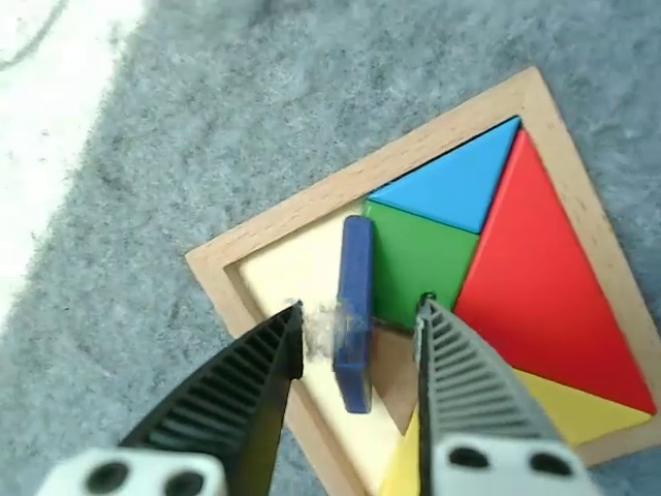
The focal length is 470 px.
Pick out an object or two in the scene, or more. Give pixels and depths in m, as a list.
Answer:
- yellow triangle (577,412): 0.146 m
- green square (418,264): 0.142 m
- square wooden tray (311,202): 0.143 m
- light blue triangle (454,182): 0.135 m
- red triangle (537,289): 0.139 m

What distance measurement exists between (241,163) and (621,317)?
0.125m

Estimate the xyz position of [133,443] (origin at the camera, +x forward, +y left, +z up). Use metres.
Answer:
(0.082, 0.034, -0.034)

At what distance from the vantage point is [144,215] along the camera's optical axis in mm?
161

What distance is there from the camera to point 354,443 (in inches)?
6.63

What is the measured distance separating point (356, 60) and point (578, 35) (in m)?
0.062

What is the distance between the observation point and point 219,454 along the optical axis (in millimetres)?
81

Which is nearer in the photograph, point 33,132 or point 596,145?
point 596,145

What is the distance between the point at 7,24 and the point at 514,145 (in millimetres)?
166

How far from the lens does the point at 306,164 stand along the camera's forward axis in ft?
0.490

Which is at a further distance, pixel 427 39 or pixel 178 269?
pixel 178 269

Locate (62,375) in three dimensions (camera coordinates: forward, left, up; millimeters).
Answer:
(181, 103, -48)

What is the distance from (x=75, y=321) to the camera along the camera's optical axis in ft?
0.574

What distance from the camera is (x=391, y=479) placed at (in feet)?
0.544

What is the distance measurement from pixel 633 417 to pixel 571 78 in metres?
0.104

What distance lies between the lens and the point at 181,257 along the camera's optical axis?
0.535ft

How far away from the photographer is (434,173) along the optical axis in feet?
0.443

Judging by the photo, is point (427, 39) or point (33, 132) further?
point (33, 132)
